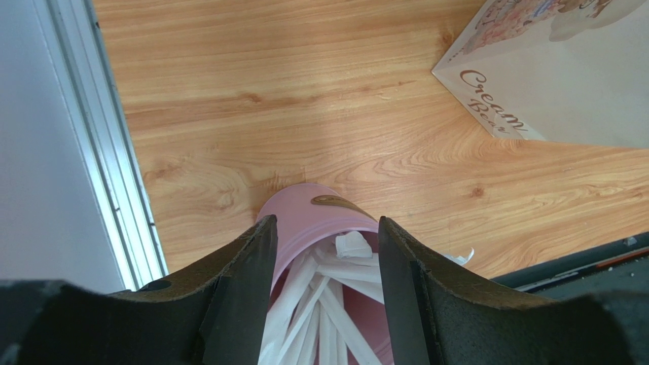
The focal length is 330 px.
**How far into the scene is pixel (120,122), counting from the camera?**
30.8 centimeters

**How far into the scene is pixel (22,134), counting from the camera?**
25.6 centimeters

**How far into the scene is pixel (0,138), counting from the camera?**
23.4 centimeters

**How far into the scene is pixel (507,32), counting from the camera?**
26.4 centimeters

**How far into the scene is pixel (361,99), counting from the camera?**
33.5 centimeters

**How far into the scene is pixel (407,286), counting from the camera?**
9.4 centimeters

